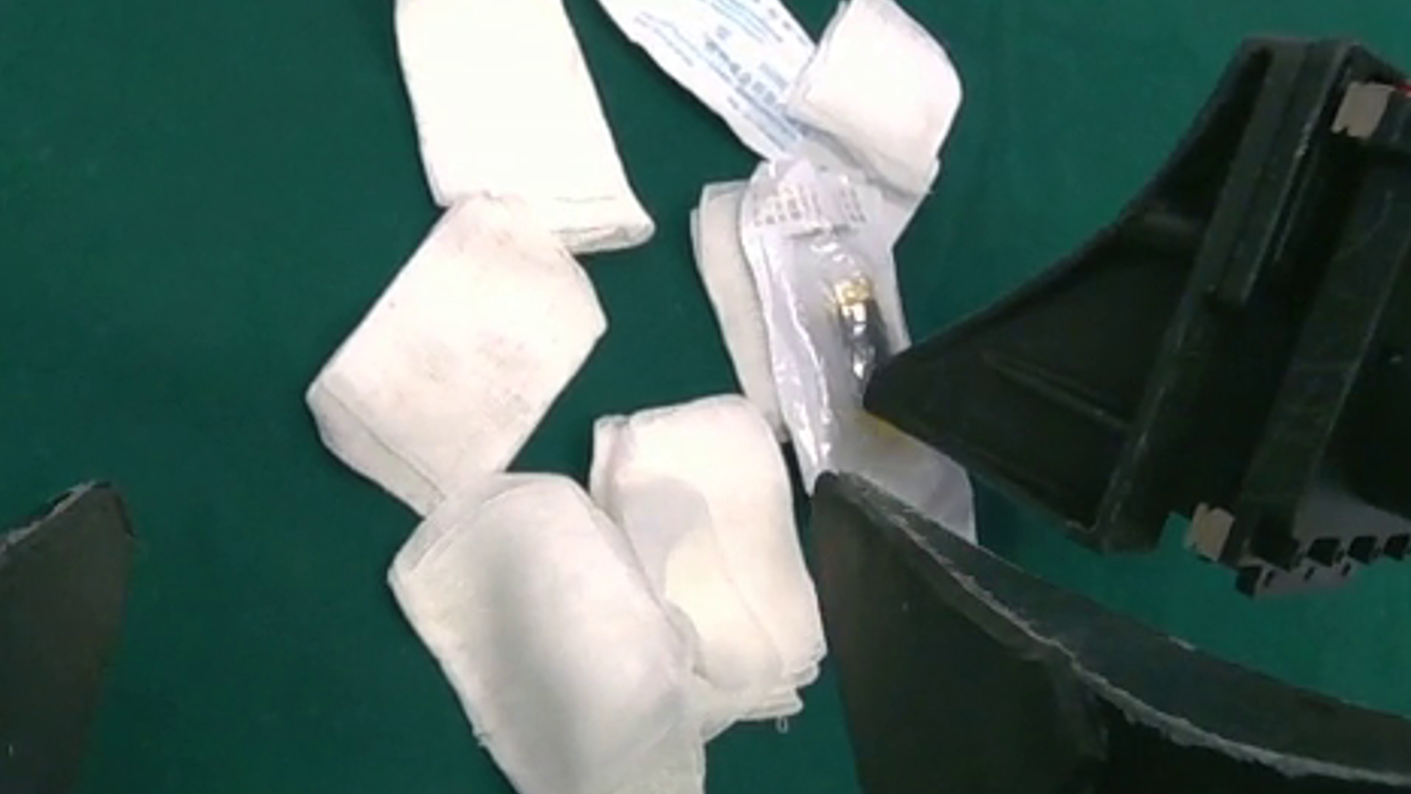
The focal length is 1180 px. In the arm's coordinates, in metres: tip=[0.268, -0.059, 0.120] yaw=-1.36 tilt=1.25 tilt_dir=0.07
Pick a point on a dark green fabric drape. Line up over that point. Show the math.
Dark green fabric drape: pixel (92, 328)
Where the gripper would land: (285, 607)
Error right in the picture ≈ -0.045 m
Error up in the picture ≈ 0.054 m
Picture right, in the arm's axes = (cos(yaw), sin(yaw)) = (cos(-1.36), sin(-1.36)) = (0.209, -0.978)
Picture up, in the arm's axes = (-sin(yaw), cos(yaw)) = (0.978, 0.209)
Move = error right * picture right + error up * picture up = -0.045 * (0.209, -0.978) + 0.054 * (0.978, 0.209) = (0.043, 0.055) m
New position = tip + move = (0.268, -0.059) + (0.043, 0.055) = (0.311, -0.004) m
Distance to move = sqrt(0.043^2 + 0.055^2) = 0.070 m
Already lined up (within 0.02 m)? 0.070 >= 0.02, so no
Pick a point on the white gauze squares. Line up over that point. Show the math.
White gauze squares: pixel (543, 647)
Where the gripper would land: (285, 607)
Error right in the picture ≈ 0.050 m
Error up in the picture ≈ -0.008 m
Picture right, in the arm's axes = (cos(yaw), sin(yaw)) = (cos(-1.36), sin(-1.36)) = (0.209, -0.978)
Picture up, in the arm's axes = (-sin(yaw), cos(yaw)) = (0.978, 0.209)
Move = error right * picture right + error up * picture up = 0.050 * (0.209, -0.978) + (-0.008) * (0.978, 0.209) = (0.003, -0.051) m
New position = tip + move = (0.268, -0.059) + (0.003, -0.051) = (0.271, -0.110) m
Distance to move = sqrt(0.003^2 + (-0.051)^2) = 0.051 m
Already lined up (within 0.02 m)? 0.051 >= 0.02, so no
